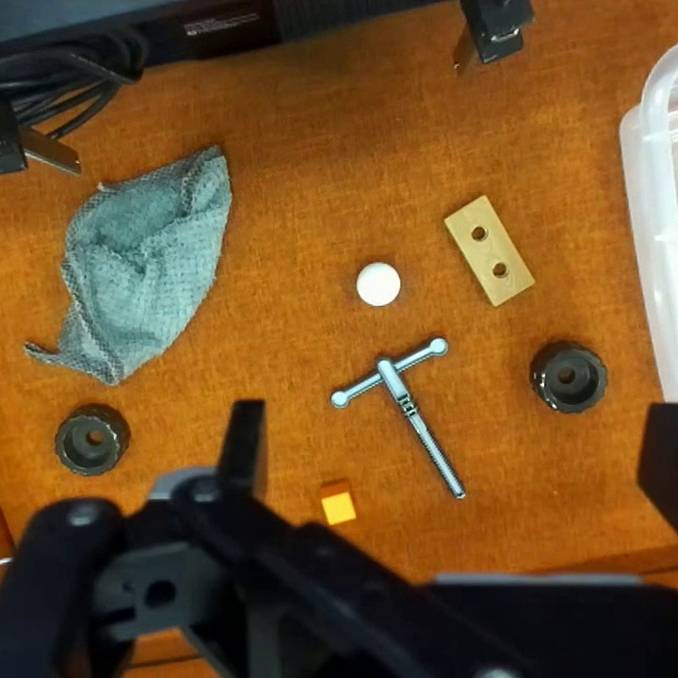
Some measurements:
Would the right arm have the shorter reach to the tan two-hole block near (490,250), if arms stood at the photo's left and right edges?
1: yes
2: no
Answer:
1
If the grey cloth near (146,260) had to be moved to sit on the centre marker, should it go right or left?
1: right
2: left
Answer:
1
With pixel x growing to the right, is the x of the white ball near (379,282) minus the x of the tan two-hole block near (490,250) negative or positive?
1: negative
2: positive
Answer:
1
